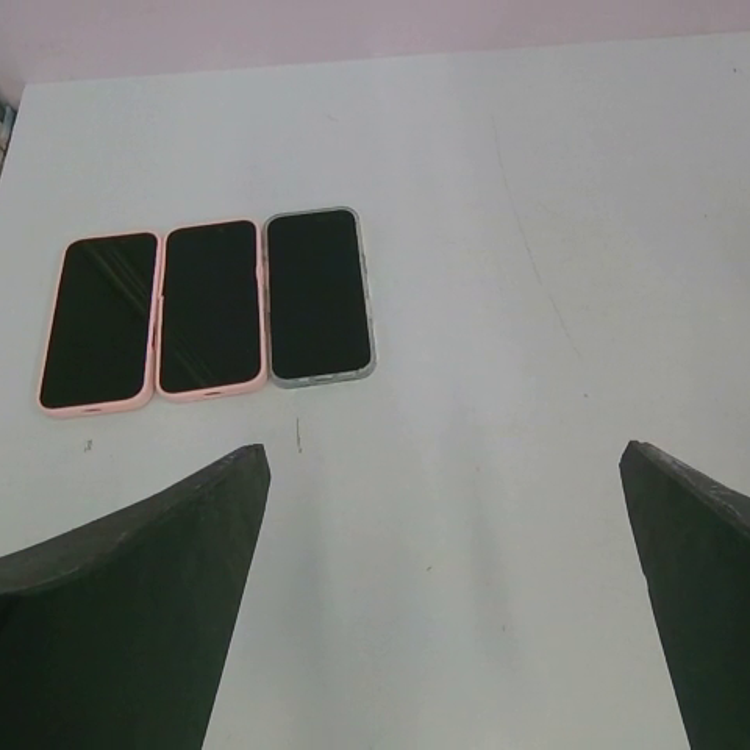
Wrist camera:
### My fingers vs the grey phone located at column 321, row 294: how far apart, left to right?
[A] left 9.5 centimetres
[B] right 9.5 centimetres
[A] left 9.5 centimetres

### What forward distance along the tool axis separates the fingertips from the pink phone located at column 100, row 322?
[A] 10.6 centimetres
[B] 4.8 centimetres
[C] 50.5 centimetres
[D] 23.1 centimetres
[D] 23.1 centimetres

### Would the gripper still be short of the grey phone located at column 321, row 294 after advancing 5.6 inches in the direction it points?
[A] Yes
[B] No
[A] Yes

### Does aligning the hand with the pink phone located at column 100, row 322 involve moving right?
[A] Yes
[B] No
[B] No

